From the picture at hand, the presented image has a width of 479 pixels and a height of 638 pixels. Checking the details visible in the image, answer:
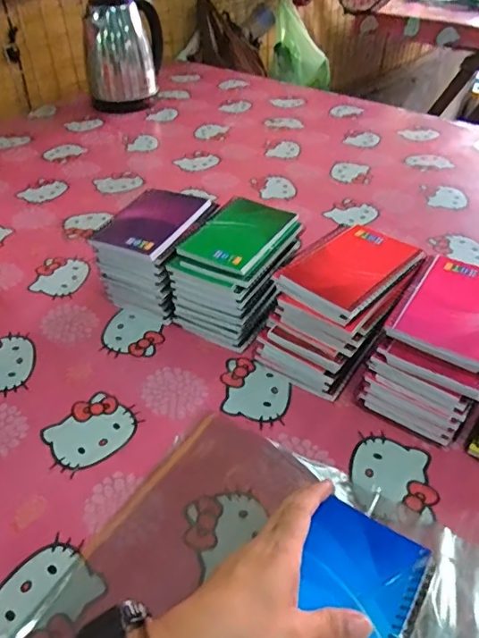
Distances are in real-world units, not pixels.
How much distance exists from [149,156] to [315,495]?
0.795m

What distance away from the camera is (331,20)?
1.923 meters

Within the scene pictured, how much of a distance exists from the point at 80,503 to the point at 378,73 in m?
2.573

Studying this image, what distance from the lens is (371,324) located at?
0.474 metres

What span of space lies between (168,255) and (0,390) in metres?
0.222

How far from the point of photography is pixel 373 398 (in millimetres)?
482

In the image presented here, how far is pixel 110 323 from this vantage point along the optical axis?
60.0 cm

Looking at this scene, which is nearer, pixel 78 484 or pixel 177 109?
pixel 78 484

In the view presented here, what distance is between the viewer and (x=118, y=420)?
49.7cm

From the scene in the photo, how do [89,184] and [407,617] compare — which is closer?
[407,617]

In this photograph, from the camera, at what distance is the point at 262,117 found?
1117mm

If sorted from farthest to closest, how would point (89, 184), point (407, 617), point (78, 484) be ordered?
point (89, 184), point (78, 484), point (407, 617)

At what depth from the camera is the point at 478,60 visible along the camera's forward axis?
72.38 inches

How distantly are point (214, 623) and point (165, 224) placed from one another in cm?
40.3

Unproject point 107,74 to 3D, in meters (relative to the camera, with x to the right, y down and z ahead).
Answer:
(-0.293, -0.543, 1.135)

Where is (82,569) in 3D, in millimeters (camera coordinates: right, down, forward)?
(-120, 192, 390)

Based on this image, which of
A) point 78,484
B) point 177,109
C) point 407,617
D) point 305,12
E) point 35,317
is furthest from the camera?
point 305,12

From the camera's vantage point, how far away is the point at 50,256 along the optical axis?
70.3 centimetres

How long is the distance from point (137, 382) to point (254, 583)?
0.926 ft

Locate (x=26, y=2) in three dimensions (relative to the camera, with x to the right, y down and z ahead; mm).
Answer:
(-464, -689, 1111)

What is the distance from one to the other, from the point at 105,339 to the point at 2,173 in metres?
0.507

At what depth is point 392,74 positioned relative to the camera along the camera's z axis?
98.93 inches

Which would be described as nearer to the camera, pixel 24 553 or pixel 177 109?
pixel 24 553
